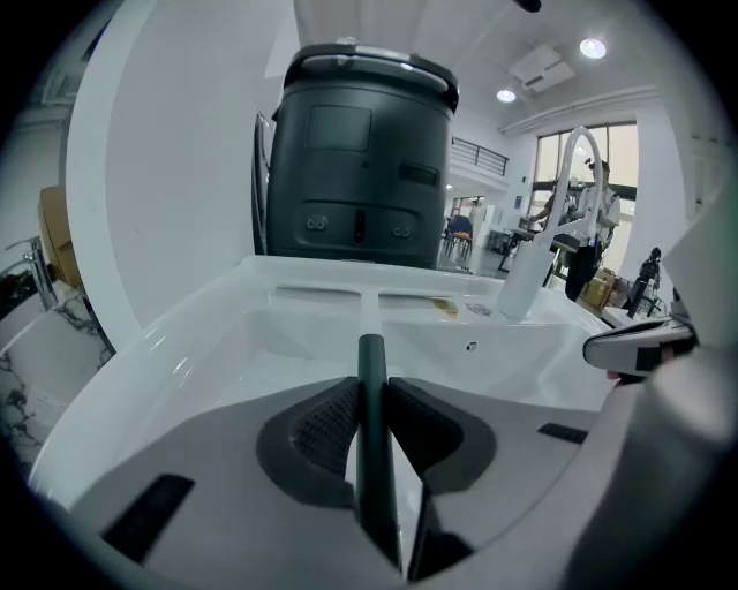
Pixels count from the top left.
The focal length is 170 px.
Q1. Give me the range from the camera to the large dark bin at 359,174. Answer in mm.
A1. 383 mm.

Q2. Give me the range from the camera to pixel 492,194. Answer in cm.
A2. 465.3 cm.

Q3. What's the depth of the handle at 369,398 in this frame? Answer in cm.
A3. 10.3 cm.

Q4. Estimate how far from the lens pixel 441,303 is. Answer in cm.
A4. 23.9 cm.

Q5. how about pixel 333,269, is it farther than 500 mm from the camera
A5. No.

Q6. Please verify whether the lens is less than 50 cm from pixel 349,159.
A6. Yes.

